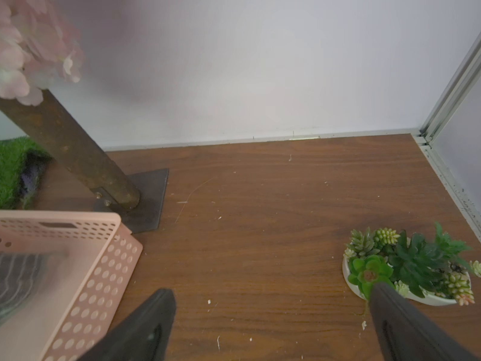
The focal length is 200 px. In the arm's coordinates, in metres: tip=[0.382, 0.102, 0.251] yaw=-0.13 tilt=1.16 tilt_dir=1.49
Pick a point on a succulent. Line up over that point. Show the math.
Succulent: pixel (371, 271)
Spot straight below the gripper: (283, 339)
Offset right in the picture ≈ 0.114 m
Offset up in the picture ≈ 0.059 m
Picture right, in the arm's axes = (cos(yaw), sin(yaw)) = (cos(-0.13), sin(-0.13)) = (0.992, -0.130)
Picture up, in the arm's axes = (-sin(yaw), cos(yaw)) = (0.130, 0.992)
Move = offset right * picture right + offset up * picture up = 0.114 * (0.992, -0.130) + 0.059 * (0.130, 0.992) = (0.121, 0.044) m
New position = tip + move = (0.382, 0.102) + (0.121, 0.044) = (0.503, 0.146) m
Distance to move = sqrt(0.121^2 + 0.044^2) = 0.129 m
Lined up before moving (within 0.02 m)? 0.129 >= 0.02, so no
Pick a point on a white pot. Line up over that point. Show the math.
White pot: pixel (431, 300)
Spot straight below the gripper: (283, 339)
Offset right in the picture ≈ 0.190 m
Offset up in the picture ≈ 0.036 m
Picture right, in the arm's axes = (cos(yaw), sin(yaw)) = (cos(-0.13), sin(-0.13)) = (0.992, -0.130)
Picture up, in the arm's axes = (-sin(yaw), cos(yaw)) = (0.130, 0.992)
Move = offset right * picture right + offset up * picture up = 0.190 * (0.992, -0.130) + 0.036 * (0.130, 0.992) = (0.193, 0.011) m
New position = tip + move = (0.382, 0.102) + (0.193, 0.011) = (0.575, 0.113) m
Distance to move = sqrt(0.193^2 + 0.011^2) = 0.193 m
Lined up before moving (within 0.02 m)? 0.193 >= 0.02, so no
